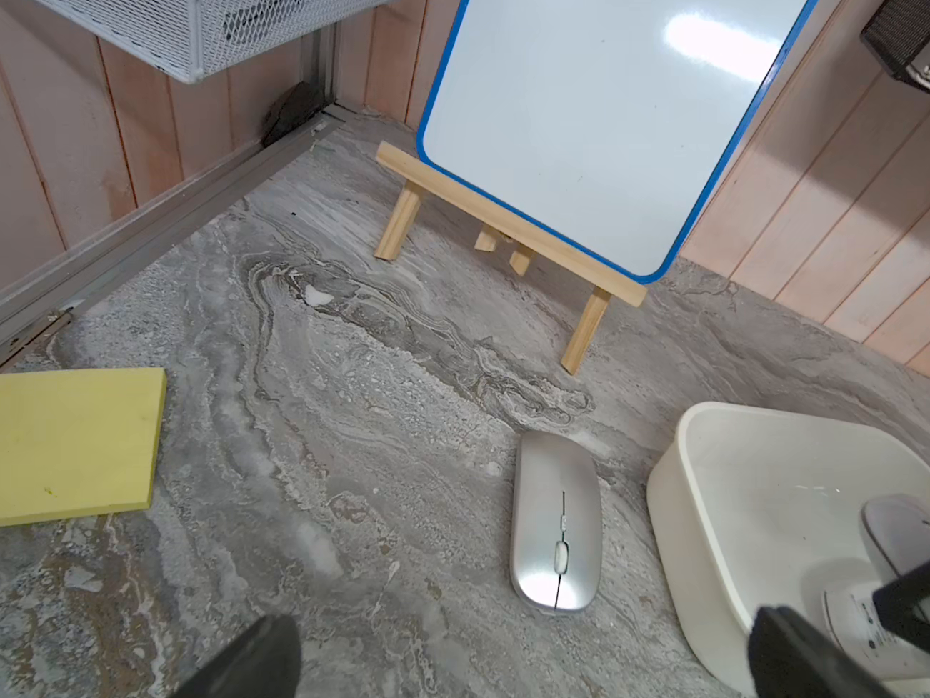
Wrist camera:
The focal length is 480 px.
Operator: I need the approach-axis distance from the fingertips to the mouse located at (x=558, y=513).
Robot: around 0.150 m
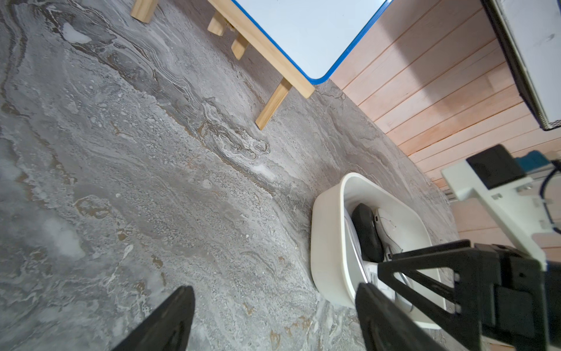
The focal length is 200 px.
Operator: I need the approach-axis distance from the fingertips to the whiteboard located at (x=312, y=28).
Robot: around 0.193 m
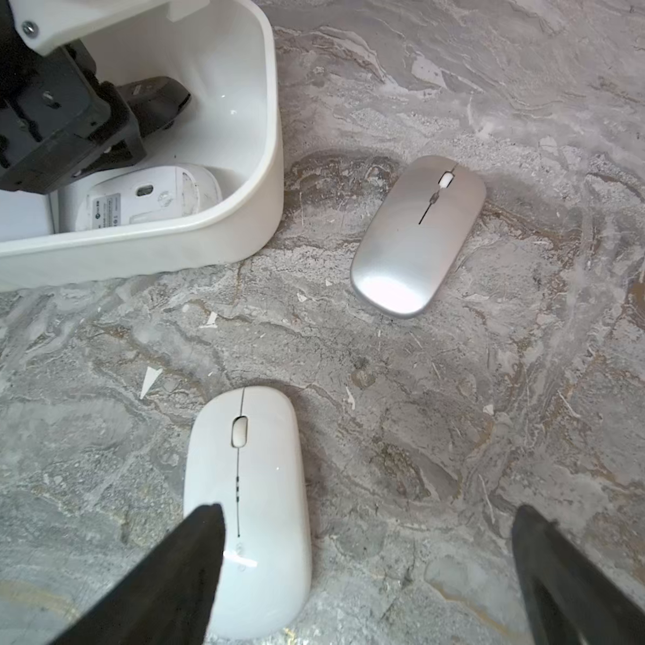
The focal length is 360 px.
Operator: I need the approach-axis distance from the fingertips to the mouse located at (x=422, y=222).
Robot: around 0.161 m
